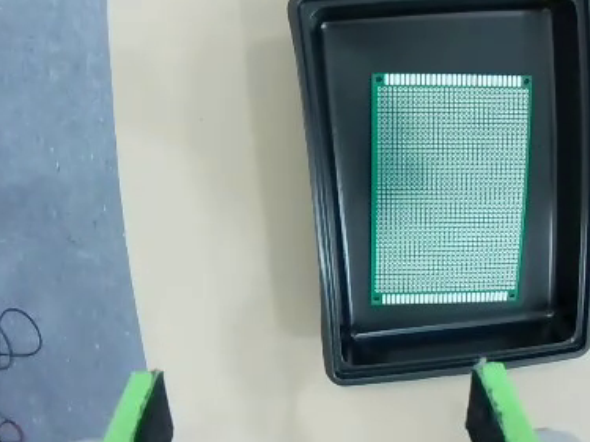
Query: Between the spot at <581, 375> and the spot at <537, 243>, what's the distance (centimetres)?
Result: roughly 9.5 centimetres
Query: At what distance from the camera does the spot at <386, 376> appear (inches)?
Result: roughly 10.8 inches
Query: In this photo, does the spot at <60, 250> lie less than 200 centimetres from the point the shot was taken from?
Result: yes
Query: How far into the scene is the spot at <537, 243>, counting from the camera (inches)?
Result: roughly 11.0 inches
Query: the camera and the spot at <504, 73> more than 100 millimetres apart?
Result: yes
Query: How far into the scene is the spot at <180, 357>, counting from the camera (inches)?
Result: roughly 12.4 inches
